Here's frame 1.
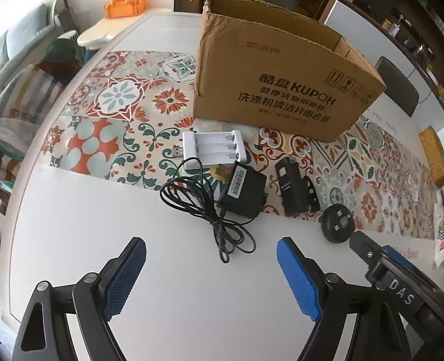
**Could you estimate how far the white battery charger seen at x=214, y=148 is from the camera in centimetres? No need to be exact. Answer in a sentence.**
The camera depth at the white battery charger seen at x=214, y=148 is 23 centimetres.

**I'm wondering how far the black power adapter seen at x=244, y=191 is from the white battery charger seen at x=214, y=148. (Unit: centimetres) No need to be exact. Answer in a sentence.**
The white battery charger seen at x=214, y=148 and the black power adapter seen at x=244, y=191 sit about 7 centimetres from each other.

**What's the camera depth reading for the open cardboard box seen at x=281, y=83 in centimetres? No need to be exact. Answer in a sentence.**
The open cardboard box seen at x=281, y=83 sits 19 centimetres from the camera.

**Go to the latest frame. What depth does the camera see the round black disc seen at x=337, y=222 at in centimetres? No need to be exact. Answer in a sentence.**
The distance between the lens and the round black disc seen at x=337, y=222 is 21 centimetres.

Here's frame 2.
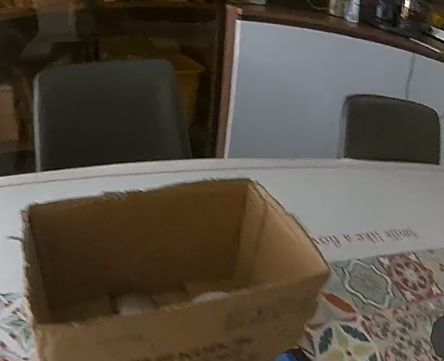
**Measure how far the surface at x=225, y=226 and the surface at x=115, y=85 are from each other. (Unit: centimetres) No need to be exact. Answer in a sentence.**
The distance of the surface at x=225, y=226 from the surface at x=115, y=85 is about 65 centimetres.

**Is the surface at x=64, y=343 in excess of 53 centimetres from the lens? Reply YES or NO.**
NO

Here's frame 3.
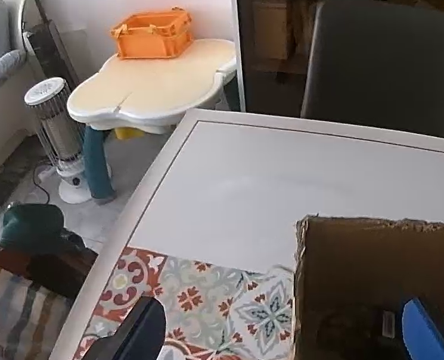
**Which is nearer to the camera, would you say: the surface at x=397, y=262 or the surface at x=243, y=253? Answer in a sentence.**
Of the surface at x=397, y=262 and the surface at x=243, y=253, the shallower in depth is the surface at x=397, y=262.

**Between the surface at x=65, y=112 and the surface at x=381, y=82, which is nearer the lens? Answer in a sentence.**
Between the surface at x=381, y=82 and the surface at x=65, y=112, the one that comes first in depth is the surface at x=381, y=82.

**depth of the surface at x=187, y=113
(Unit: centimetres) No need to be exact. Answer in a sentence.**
The surface at x=187, y=113 appears at a camera distance of 65 centimetres.

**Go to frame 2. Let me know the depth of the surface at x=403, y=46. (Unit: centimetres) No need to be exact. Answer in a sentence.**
The surface at x=403, y=46 lies at roughly 125 centimetres from the camera.

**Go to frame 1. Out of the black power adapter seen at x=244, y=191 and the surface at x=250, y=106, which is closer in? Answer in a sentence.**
Of the black power adapter seen at x=244, y=191 and the surface at x=250, y=106, the shallower in depth is the black power adapter seen at x=244, y=191.

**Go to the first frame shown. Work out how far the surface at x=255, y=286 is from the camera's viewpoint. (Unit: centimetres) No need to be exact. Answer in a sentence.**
Measured from the camera, the surface at x=255, y=286 is 19 centimetres away.

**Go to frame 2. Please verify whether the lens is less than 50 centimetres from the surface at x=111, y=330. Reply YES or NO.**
YES

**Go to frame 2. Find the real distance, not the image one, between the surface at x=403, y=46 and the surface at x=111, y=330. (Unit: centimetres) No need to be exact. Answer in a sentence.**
The actual distance between the surface at x=403, y=46 and the surface at x=111, y=330 is close to 142 centimetres.

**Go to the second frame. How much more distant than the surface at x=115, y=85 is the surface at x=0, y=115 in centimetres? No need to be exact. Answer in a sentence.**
Depth-wise, the surface at x=0, y=115 exceeds the surface at x=115, y=85 by 22 centimetres.

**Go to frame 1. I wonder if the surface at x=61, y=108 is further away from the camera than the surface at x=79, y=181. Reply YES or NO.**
YES

